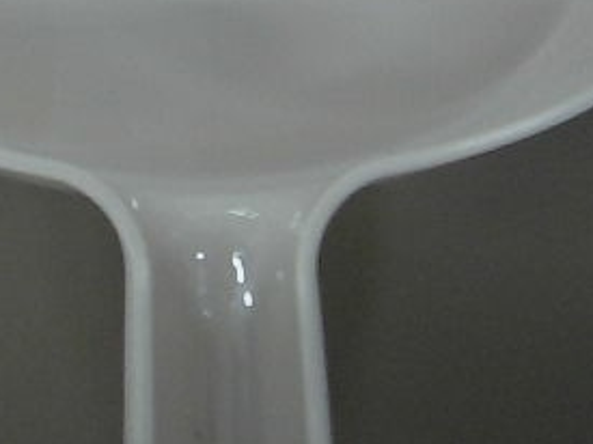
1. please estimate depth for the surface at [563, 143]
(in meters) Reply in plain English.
The z-distance from the camera to the surface at [563, 143] is 0.329 m.
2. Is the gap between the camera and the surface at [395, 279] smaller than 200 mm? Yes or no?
No.
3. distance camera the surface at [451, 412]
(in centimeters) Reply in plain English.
The camera sees the surface at [451, 412] at a depth of 30.9 cm.
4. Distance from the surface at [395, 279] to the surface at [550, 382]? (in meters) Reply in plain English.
Measured in 3D, the distance from the surface at [550, 382] to the surface at [395, 279] is 0.054 m.
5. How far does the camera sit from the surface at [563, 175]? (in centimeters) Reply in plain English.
The z-distance from the camera to the surface at [563, 175] is 32.8 cm.
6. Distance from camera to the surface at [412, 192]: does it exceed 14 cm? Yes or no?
Yes.
